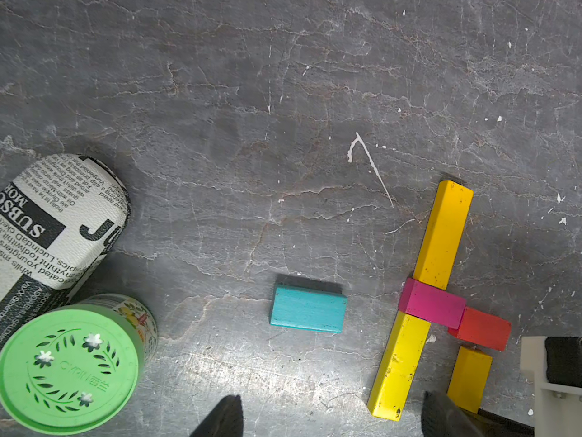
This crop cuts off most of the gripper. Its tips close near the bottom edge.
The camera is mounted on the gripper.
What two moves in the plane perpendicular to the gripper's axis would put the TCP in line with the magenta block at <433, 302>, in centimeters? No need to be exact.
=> Go 9 centimeters to the right and 8 centimeters down.
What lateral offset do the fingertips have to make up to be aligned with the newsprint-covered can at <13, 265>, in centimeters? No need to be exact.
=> I'd say 18 centimeters to the left.
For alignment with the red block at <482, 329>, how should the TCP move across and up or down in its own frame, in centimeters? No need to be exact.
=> The alignment correction needed for the red block at <482, 329> in the tool frame is 15 centimeters to the right and 11 centimeters down.
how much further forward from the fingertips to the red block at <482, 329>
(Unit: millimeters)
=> The red block at <482, 329>: 165 millimeters.
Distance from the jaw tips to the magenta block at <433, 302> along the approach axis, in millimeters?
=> 163 millimeters more.
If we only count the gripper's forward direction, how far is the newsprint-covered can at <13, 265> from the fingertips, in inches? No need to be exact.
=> Roughly 3 inches.
